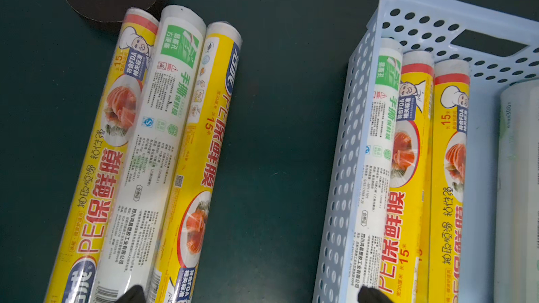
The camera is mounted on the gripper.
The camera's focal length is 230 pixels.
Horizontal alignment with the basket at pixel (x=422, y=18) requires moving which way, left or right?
It's right for the basket at pixel (x=422, y=18).

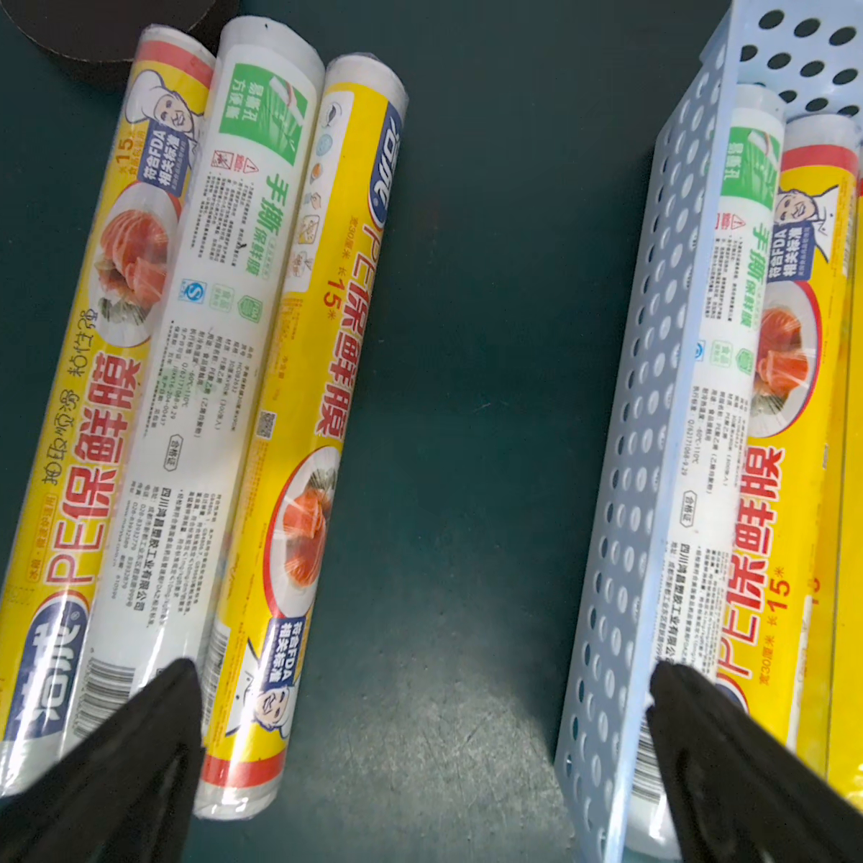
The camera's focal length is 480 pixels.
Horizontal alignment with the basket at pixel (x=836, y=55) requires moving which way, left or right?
It's right for the basket at pixel (x=836, y=55).

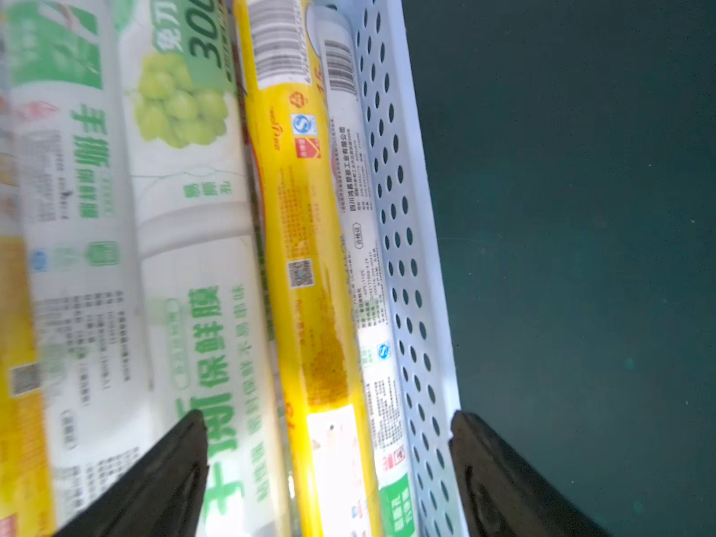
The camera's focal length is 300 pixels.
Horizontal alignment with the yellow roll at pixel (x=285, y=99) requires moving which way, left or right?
It's left for the yellow roll at pixel (x=285, y=99).

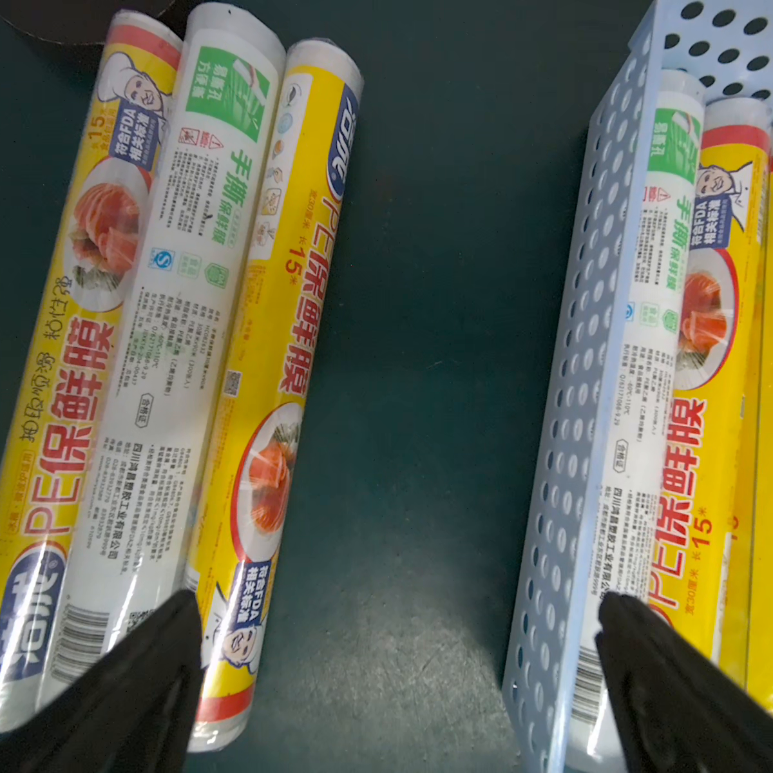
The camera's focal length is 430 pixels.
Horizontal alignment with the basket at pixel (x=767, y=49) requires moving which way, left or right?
It's right for the basket at pixel (x=767, y=49).

